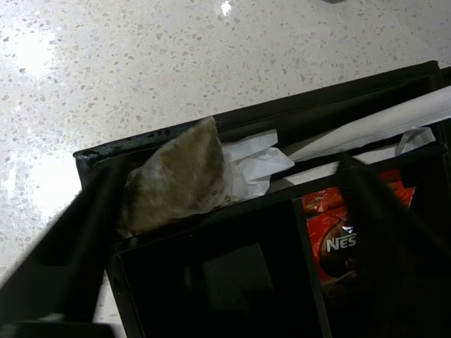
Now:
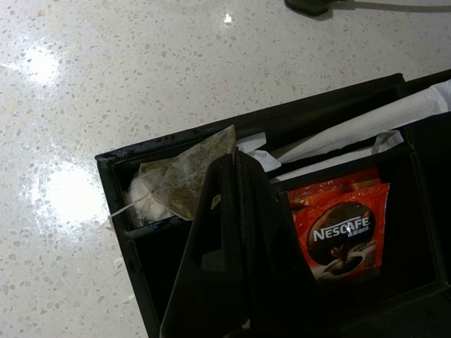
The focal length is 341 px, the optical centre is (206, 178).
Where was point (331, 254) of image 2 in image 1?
[344, 266]
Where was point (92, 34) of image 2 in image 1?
[78, 12]
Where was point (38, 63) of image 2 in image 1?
[16, 43]
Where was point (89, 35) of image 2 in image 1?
[75, 12]
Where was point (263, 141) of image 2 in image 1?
[274, 138]
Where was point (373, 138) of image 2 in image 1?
[399, 136]
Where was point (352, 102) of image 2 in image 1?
[377, 93]
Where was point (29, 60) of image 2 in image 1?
[5, 39]
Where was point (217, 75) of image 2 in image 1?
[218, 61]
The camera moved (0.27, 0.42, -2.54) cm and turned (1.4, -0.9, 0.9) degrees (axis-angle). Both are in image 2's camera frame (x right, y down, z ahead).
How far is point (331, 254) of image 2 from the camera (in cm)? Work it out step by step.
Match in image 1: (344, 266)
Lens distortion: small
Without the rotation = (344, 266) rotated by (-1.4, 0.9, -0.9) degrees = (353, 273)
Parallax in x = 353 − 331 = 22 px
Pixels from centre = 353 − 206 = 147 px
Depth = (focal length × move right − pixels from centre × move ahead) ÷ parallax = (341 × 0.27 − 147 × (-2.54)) ÷ 22 = (92.07 − (-373.38)) ÷ 22 = 465.45 ÷ 22 = 21.2 cm
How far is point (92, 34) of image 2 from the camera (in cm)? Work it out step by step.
Match in image 1: (78, 12)
Lens distortion: small
Without the rotation = (78, 12) rotated by (-1.4, 0.9, -0.9) degrees = (83, 25)
Parallax in x = 83 − 92 = -9 px, too small to triangulate
Depth ≈ 25.1 cm
